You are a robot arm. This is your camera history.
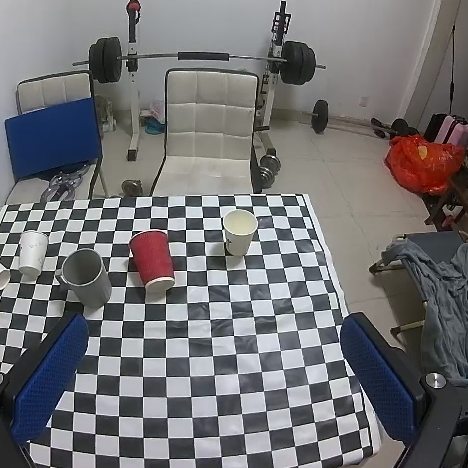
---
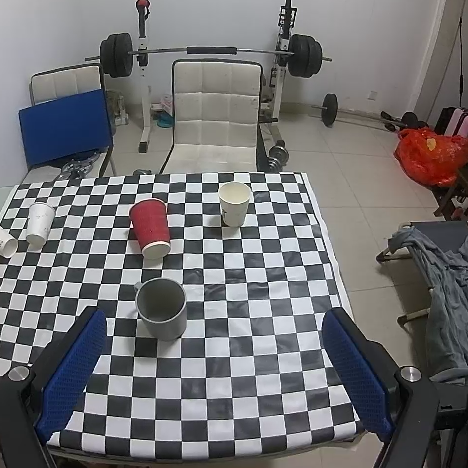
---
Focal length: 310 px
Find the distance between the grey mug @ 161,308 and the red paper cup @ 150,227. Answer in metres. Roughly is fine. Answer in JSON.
{"result_m": 0.17}

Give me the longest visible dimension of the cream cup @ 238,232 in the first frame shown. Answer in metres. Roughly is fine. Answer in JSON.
{"result_m": 0.11}

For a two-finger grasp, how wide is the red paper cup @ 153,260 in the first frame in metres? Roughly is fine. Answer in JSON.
{"result_m": 0.07}

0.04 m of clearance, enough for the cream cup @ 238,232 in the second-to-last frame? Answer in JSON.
{"result": false}

